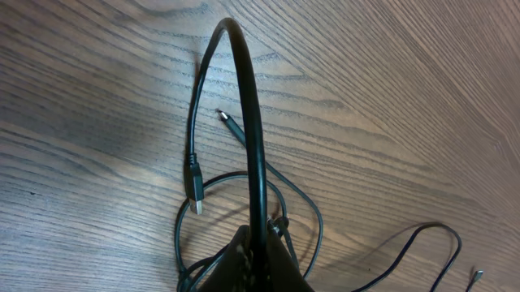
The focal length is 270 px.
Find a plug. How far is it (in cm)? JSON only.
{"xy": [193, 185], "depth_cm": 19.8}
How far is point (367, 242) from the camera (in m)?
0.34
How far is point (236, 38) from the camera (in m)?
0.09
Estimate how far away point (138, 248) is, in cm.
21.2
